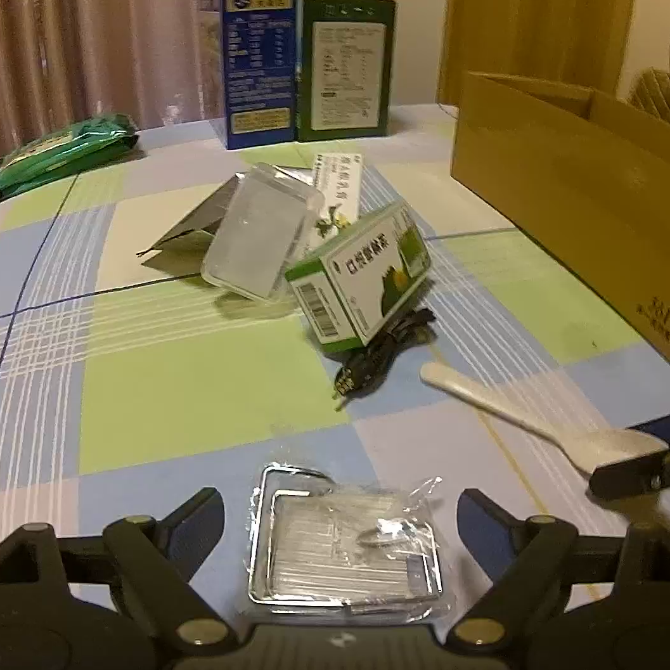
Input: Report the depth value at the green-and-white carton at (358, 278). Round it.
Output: 26 centimetres.
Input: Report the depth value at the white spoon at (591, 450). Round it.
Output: 23 centimetres.
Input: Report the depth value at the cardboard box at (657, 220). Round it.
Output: 26 centimetres.
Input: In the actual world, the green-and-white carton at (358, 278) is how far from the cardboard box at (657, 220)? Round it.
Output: 22 centimetres.
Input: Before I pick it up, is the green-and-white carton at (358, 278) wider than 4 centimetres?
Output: Yes.
